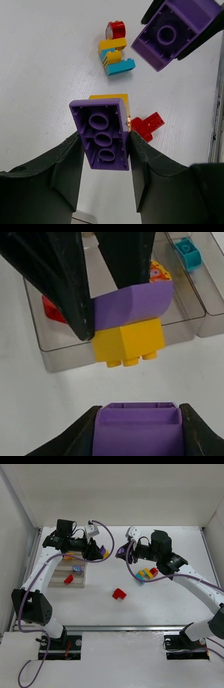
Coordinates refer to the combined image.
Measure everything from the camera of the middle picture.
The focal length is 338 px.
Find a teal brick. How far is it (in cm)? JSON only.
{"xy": [187, 252], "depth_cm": 56.7}
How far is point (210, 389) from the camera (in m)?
0.494
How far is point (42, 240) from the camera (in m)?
0.179
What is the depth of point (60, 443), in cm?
10.0
